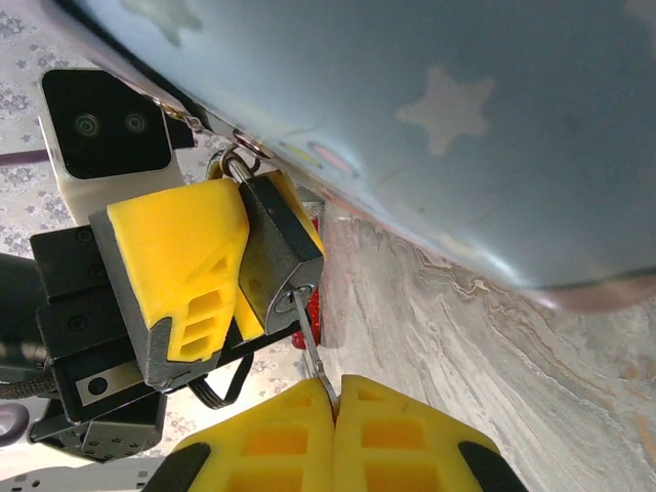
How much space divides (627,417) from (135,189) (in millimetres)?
174

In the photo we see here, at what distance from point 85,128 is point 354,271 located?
0.28 metres

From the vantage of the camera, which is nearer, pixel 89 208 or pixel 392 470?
pixel 392 470

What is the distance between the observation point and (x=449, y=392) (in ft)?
0.66

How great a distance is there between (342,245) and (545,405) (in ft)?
1.04

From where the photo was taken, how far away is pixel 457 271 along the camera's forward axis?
192mm

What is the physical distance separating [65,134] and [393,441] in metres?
0.14

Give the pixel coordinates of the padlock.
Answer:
[275,249]

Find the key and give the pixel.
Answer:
[316,361]

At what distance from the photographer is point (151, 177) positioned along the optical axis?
156mm

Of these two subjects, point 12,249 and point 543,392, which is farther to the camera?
point 12,249

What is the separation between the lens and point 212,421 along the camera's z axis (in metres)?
0.73

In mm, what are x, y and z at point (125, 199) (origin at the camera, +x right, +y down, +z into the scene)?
(-78, -18, 152)

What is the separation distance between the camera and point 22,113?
2.068 ft

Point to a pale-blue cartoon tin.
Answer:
(451,132)

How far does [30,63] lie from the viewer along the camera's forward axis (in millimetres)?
623

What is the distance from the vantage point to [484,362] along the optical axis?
169 millimetres

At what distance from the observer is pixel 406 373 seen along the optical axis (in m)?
0.26

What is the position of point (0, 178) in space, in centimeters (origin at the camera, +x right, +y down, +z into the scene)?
(-52.9, -10.7, 63.7)

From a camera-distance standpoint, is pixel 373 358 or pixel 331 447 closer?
pixel 331 447
